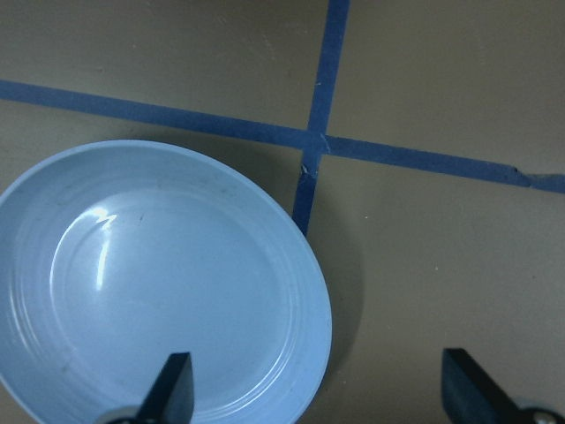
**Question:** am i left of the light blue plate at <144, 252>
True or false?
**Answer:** False.

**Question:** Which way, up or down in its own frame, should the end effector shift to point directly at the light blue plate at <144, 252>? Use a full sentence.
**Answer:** To aim directly at the light blue plate at <144, 252>, the end effector must shift, in its own frame, up.

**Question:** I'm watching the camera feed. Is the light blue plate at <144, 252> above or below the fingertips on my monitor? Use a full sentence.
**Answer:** In the image, the light blue plate at <144, 252> is above the fingertips.

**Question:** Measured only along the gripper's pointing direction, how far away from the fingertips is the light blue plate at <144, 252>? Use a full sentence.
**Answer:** Along where the gripper points, the separation between its tips and the light blue plate at <144, 252> is 77 mm.

